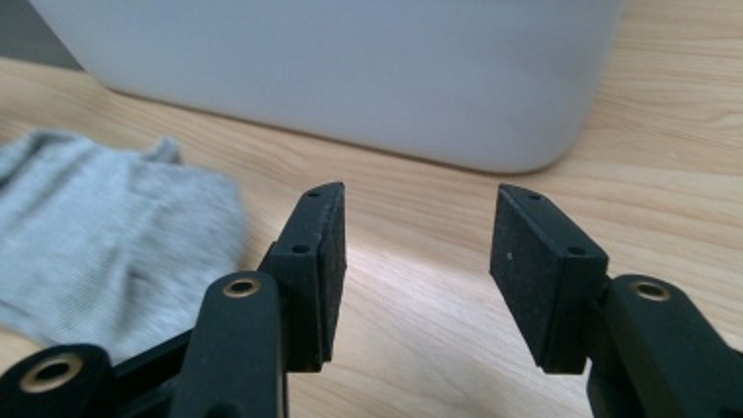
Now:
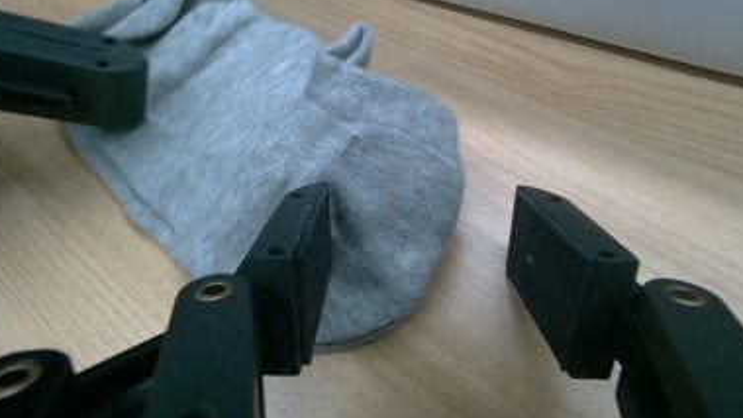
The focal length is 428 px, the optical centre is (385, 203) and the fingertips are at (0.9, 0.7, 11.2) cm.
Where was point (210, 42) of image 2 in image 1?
[54, 174]
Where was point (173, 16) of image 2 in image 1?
[20, 161]
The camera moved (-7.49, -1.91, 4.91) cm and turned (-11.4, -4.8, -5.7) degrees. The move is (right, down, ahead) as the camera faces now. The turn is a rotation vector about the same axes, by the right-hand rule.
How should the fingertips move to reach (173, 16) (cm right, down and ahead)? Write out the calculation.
In image 1: (20, 161)
Lens distortion: small
With the camera's turn undone = (20, 161) rotated by (11.4, 4.8, 5.7) degrees = (73, 44)
Disparity in x = 73 - 173 = -100 px
Pixels from centre = 73 - 385 = -312 px
Depth = (focal length × move right - pixels from centre × move ahead) / disparity = (428 × (-7.49) - (-312) × 4.91) / (-100) = (-3205.72 - (-1531.92)) / (-100) = -1673.8 / (-100) = 16.7 cm
Right of the camera = (x - centre x) × depth / focal length = (173 - 385) × 16.7 / 428 = -8.3 cm
Down from the camera = (y - centre y) × depth / focal length = (16 - 203) × 16.7 / 428 = -7.3 cm
Offset = (right, down, depth) - fingertips = (-8.3, -7.3, 16.7) - (0.9, 0.7, 11.2) = (-9.2, -8.0, 5.5) cm
Is that point where the fingertips would close? no
